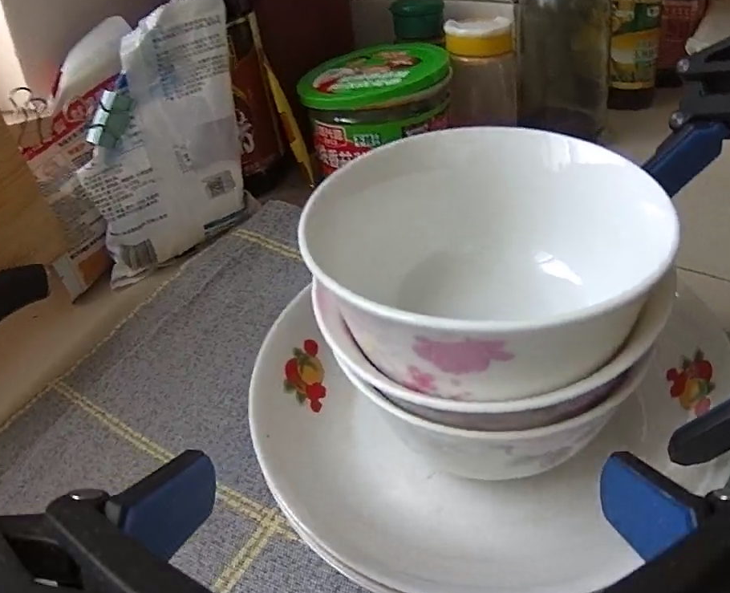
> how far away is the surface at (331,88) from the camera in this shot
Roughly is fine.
about 15 in
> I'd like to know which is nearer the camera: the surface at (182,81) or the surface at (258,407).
the surface at (258,407)
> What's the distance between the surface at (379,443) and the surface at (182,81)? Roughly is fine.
about 10 in
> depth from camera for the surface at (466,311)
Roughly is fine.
about 8 in
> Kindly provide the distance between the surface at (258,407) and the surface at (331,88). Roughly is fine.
about 9 in
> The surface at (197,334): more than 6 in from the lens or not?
yep
